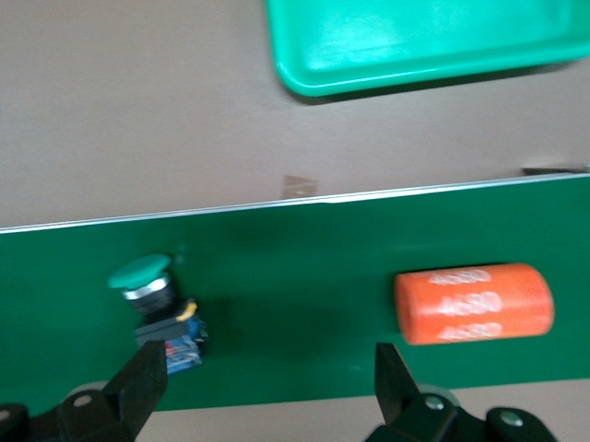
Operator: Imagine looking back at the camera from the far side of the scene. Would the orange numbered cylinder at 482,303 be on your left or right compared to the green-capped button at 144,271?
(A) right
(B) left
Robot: (B)
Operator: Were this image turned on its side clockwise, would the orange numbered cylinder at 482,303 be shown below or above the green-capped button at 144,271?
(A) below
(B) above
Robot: (A)
